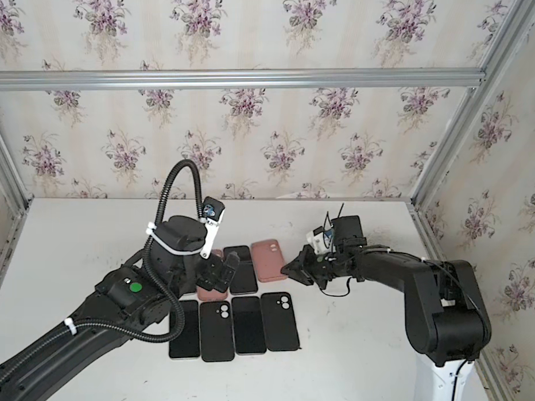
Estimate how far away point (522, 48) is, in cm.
90.7
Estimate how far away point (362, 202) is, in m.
1.269
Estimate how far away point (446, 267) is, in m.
0.623
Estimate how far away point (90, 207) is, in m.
1.260
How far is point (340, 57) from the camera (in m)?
0.989
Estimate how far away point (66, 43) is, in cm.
96.9
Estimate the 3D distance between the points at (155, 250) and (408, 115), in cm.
86.9
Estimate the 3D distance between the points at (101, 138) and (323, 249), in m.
0.677
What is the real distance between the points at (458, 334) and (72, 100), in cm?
98.5
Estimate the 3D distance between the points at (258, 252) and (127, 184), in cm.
44.4
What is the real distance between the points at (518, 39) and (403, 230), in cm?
51.2
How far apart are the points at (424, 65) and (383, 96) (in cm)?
10.9
